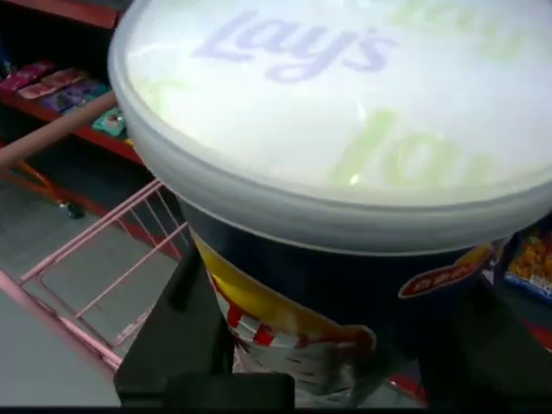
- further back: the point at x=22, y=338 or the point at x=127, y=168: point at x=127, y=168
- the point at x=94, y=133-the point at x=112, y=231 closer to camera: point at x=94, y=133
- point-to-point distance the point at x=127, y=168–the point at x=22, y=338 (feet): 2.5
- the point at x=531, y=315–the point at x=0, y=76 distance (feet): 6.3
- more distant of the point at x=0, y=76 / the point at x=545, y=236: point at x=0, y=76
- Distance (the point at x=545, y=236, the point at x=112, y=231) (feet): 5.0
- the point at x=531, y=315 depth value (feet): 2.3
